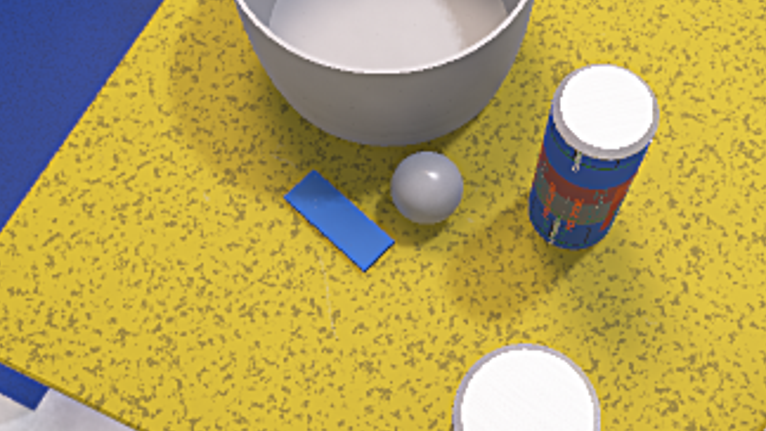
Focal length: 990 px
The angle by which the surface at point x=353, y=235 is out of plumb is 89 degrees.
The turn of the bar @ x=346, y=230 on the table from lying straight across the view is 44 degrees.
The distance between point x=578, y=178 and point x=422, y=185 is 103 mm.
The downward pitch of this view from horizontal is 68 degrees.
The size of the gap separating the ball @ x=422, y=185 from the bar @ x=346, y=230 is 16 mm.
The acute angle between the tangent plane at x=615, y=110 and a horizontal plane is 0 degrees.
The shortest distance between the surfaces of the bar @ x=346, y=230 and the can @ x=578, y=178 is 83 mm.
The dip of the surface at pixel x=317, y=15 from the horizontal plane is 0 degrees.
